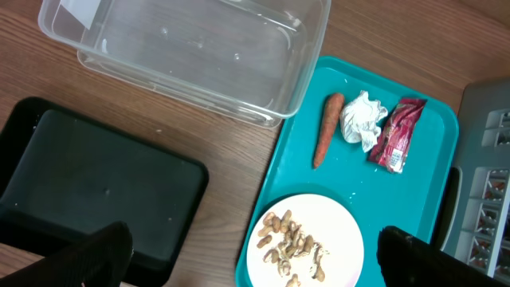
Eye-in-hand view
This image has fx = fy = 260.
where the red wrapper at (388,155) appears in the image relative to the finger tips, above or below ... Above
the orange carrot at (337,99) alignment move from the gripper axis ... 129 mm right, 44 mm down
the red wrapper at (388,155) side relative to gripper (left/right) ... Right
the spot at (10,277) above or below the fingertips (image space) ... Below
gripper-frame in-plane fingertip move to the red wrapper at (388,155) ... 218 mm right, 130 mm down
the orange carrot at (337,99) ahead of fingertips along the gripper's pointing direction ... 328 mm
